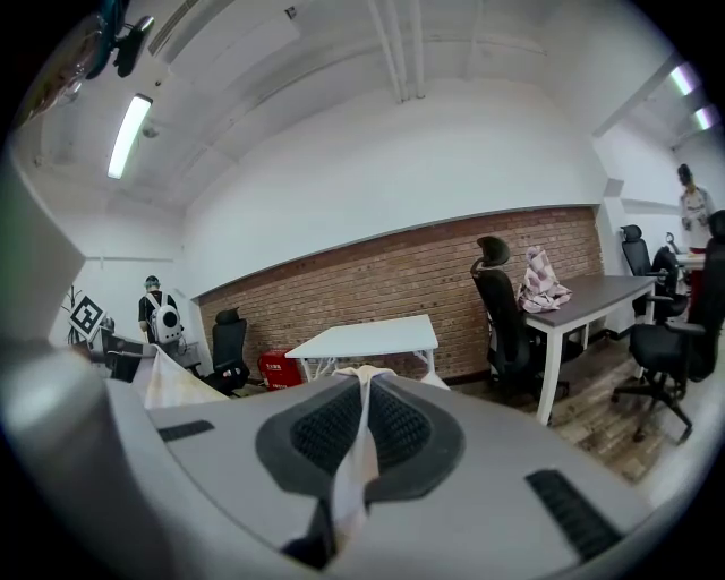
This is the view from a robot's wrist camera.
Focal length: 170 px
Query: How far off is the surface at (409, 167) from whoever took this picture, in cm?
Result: 121.8 centimetres.
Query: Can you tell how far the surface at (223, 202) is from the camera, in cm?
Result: 181.3 centimetres.
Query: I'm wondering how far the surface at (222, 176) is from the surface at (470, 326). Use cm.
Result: 369.5 centimetres.
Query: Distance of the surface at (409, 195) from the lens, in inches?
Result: 48.9 inches.
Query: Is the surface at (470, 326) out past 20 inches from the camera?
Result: Yes.
